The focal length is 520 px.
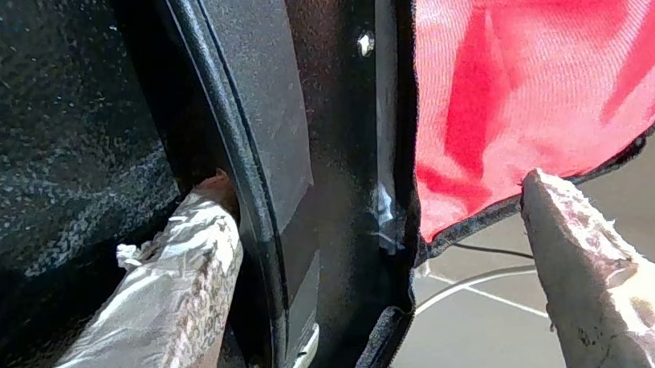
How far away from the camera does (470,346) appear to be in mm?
644

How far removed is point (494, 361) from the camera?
0.624 meters

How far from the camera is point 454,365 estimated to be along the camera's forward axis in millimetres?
636

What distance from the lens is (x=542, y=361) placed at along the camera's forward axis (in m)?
0.611

